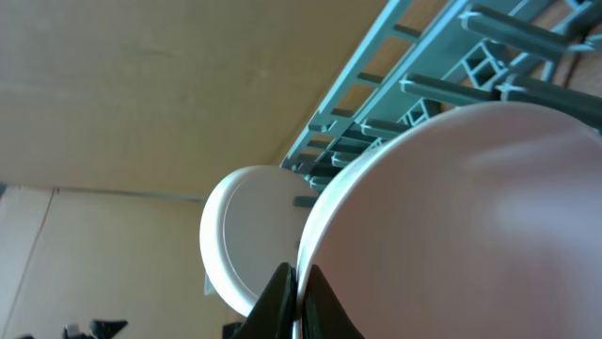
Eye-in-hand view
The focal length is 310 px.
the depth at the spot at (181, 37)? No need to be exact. About 0.43 m
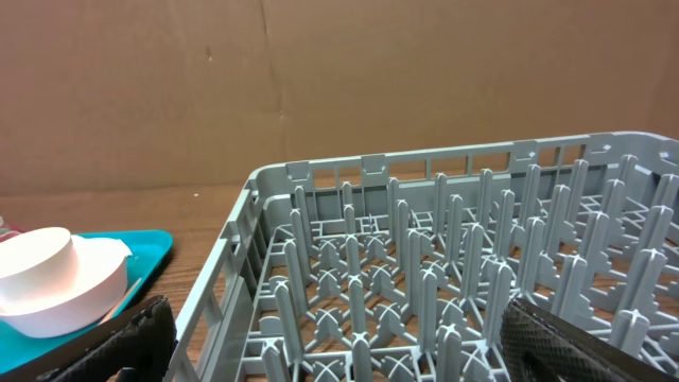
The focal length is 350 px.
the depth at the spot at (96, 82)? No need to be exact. About 0.58 m
